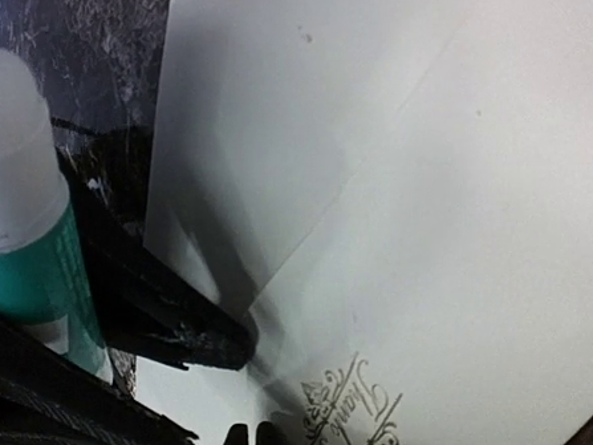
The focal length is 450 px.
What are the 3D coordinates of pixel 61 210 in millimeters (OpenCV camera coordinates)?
(-35, -2, 61)

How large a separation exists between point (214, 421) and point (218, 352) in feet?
0.13

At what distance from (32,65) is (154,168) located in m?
0.19

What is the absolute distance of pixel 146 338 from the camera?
9.6 centimetres

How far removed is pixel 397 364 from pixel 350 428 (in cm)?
1.9

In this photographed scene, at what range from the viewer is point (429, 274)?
0.189 feet

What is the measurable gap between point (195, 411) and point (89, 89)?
4.69 inches

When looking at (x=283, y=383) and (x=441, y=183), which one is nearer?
(x=441, y=183)

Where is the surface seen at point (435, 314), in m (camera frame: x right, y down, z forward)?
(0.019, 0.012, 0.058)

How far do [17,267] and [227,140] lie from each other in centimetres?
4.6

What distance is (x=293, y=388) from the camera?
85 millimetres

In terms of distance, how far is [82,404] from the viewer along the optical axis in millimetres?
65

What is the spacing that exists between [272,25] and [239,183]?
0.100 ft

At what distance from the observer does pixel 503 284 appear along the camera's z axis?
50 millimetres

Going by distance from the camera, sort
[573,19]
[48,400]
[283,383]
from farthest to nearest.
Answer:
[283,383] > [48,400] > [573,19]

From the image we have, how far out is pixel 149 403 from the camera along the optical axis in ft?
0.53

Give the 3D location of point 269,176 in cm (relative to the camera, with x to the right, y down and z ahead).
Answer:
(-0.5, -0.8, 7.9)

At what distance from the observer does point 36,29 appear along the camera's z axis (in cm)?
21.9

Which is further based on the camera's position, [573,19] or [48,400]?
[48,400]

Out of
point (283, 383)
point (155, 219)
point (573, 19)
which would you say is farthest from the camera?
point (155, 219)

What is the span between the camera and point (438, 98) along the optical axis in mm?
52

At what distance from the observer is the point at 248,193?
8.5 cm
